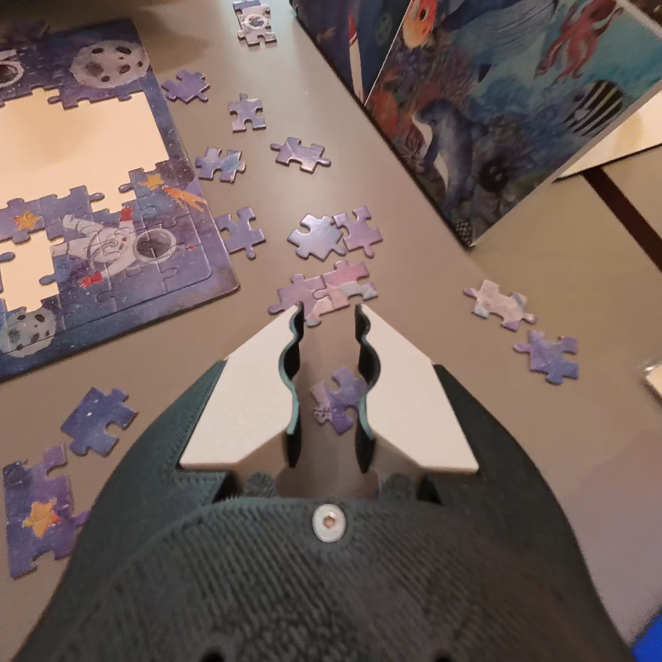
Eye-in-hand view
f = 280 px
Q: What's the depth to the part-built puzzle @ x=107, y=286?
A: 18.2 cm
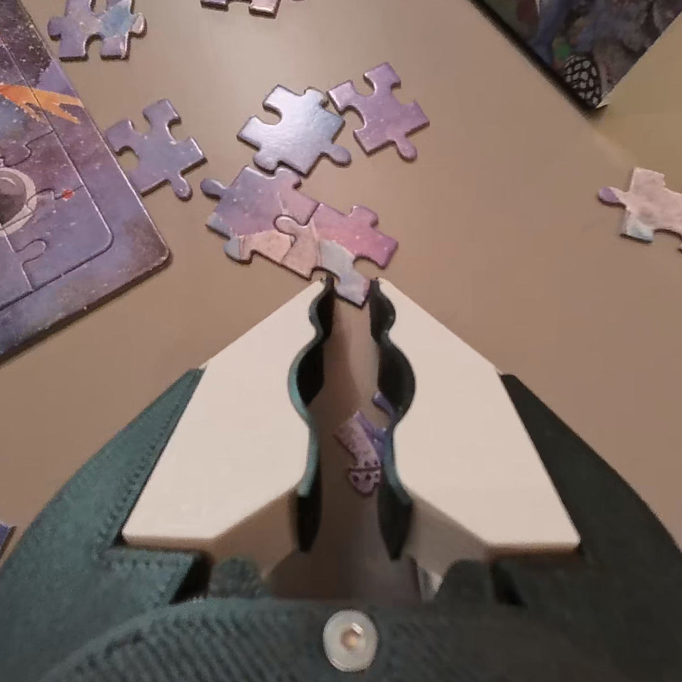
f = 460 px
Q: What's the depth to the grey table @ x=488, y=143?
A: 16.6 cm
